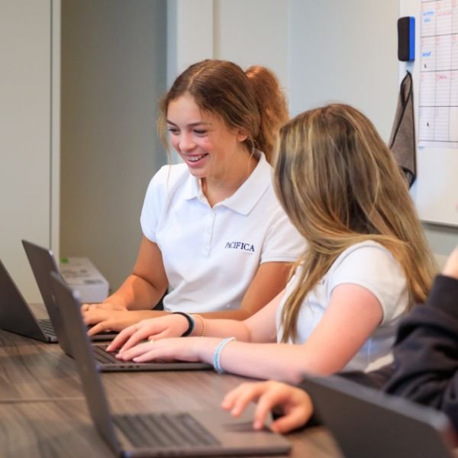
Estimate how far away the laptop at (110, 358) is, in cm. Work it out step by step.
Edge pixels: (50, 272), (210, 369)
Real span: about 35.9 cm
Span in the image = sqrt((210 - 50)^2 + (369 - 272)^2) = 187 px
Focal length: about 1480 px
Distance = focal length * real span / span in the image = 1480 * 35.9 / 187 = 284.1 cm
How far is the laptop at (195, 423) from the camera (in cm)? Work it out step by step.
Edge pixels: (50, 283), (290, 450)
Real span: about 47.4 cm
Span in the image = sqrt((290 - 50)^2 + (450 - 283)^2) = 292 px
Distance = focal length * real span / span in the image = 1480 * 47.4 / 292 = 240.2 cm
